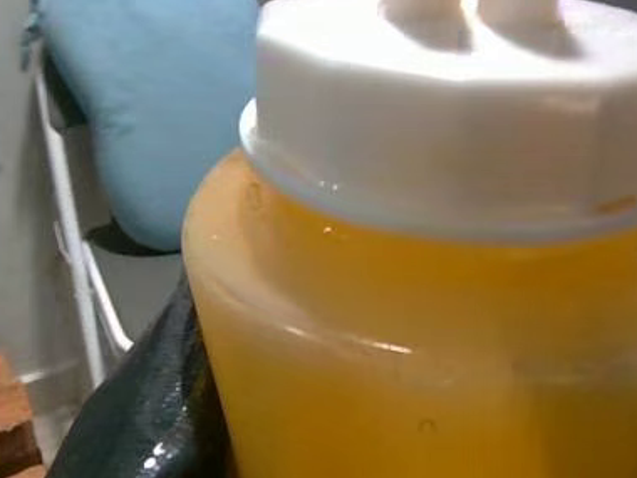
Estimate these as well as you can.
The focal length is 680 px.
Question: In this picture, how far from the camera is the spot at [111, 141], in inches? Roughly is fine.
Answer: around 37 in

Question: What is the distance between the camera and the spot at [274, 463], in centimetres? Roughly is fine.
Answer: around 6 cm

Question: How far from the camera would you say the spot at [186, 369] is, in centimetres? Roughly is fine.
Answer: around 6 cm

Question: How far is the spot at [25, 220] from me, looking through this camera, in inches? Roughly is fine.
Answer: around 44 in

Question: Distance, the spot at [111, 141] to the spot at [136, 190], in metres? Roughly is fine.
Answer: around 0.08 m

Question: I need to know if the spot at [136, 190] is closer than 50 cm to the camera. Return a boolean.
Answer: false

